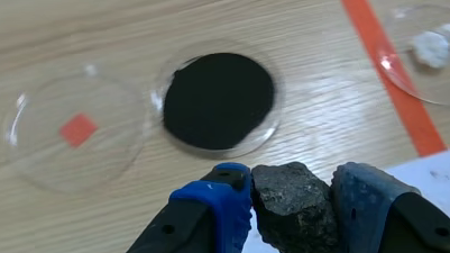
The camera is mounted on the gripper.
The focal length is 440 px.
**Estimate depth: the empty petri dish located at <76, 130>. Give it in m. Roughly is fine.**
Roughly 0.30m.

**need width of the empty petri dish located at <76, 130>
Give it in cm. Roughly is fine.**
About 10cm, judging by the image.

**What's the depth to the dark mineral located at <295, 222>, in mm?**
About 136mm from the camera.

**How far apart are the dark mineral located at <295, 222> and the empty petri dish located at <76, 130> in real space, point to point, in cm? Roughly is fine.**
My estimate is 22cm.

